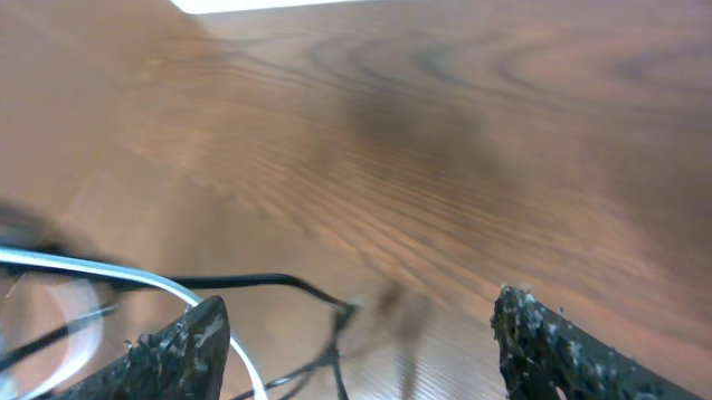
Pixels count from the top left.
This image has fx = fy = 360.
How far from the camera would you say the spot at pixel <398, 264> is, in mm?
345
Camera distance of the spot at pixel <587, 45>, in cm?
33.4
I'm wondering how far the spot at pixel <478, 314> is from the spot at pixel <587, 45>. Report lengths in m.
0.265
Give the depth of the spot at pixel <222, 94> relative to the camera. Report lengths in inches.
24.9
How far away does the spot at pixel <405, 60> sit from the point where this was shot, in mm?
443
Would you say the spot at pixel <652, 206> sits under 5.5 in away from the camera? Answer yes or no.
No.
